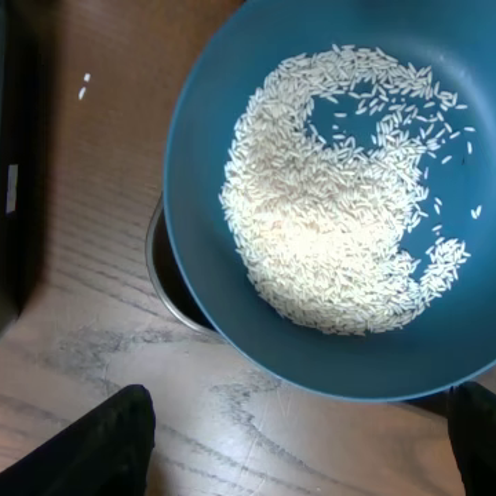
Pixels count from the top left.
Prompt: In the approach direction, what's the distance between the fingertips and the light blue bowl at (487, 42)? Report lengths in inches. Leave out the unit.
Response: 6.6

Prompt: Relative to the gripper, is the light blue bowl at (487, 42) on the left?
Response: nope

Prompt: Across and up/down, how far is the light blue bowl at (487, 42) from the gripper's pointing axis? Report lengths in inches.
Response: 3.5 right, then 2.6 up

